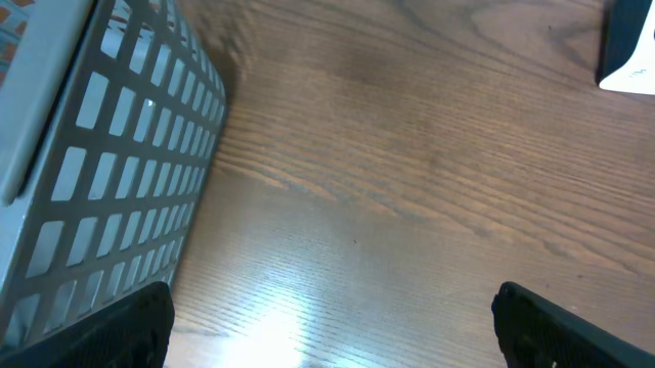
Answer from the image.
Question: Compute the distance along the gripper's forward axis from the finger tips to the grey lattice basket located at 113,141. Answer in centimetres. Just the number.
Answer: 10.4

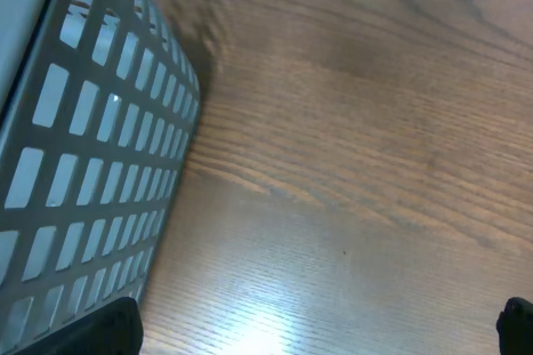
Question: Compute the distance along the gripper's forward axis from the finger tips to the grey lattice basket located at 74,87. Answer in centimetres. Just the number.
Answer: 10.4

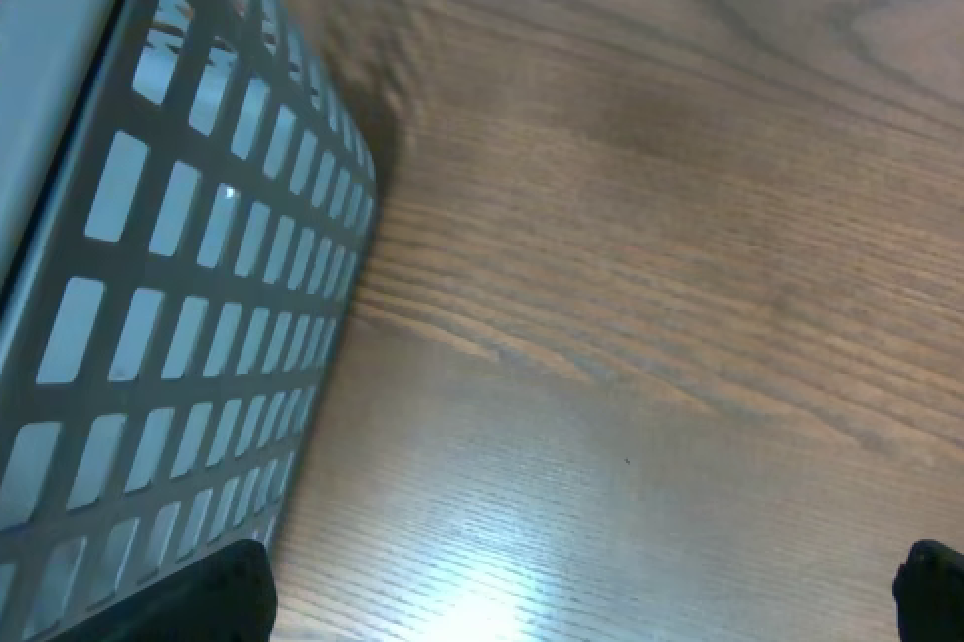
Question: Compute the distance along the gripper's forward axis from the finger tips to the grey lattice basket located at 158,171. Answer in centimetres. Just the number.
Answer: 10.3

